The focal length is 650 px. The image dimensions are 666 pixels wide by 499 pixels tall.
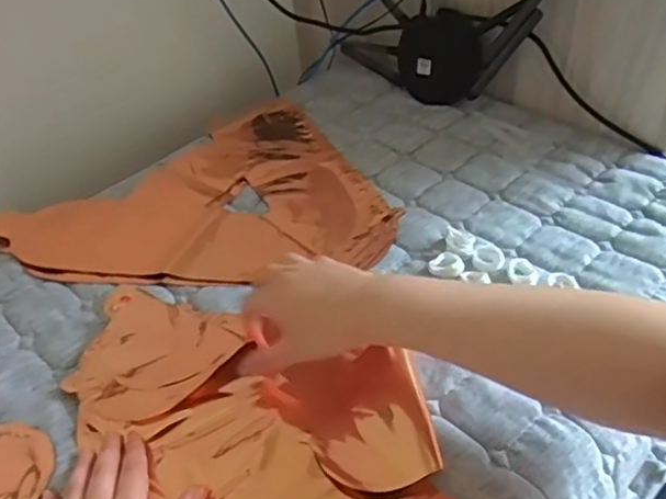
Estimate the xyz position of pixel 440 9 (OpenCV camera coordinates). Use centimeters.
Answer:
(13.4, -29.9, 82.4)

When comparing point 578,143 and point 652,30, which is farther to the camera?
point 578,143

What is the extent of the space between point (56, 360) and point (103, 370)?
2.13 inches

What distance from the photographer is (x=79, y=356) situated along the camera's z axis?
57.5cm

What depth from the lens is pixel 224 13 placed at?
2.849 feet

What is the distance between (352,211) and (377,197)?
0.041 metres

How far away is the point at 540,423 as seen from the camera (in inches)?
19.38

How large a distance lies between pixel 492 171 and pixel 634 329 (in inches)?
13.99

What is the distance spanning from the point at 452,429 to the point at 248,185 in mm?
376

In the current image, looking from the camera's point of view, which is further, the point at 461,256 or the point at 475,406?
the point at 461,256

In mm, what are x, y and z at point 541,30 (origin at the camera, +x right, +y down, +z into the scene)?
(235, -247, 745)

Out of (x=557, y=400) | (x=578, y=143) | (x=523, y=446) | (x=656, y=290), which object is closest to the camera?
(x=557, y=400)

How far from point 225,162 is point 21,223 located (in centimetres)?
24.0

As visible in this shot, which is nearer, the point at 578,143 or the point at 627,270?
the point at 627,270

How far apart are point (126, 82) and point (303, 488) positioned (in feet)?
1.961

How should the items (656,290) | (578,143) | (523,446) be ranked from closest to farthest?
1. (523,446)
2. (656,290)
3. (578,143)

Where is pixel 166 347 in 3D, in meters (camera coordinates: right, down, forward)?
(-0.148, 0.087, 0.572)

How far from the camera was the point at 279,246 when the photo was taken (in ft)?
2.193

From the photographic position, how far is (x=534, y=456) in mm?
475

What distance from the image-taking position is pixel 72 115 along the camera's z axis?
2.732ft

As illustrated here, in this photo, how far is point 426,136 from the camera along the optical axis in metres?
0.791

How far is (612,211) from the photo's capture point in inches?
26.29

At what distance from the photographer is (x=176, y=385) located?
538 millimetres
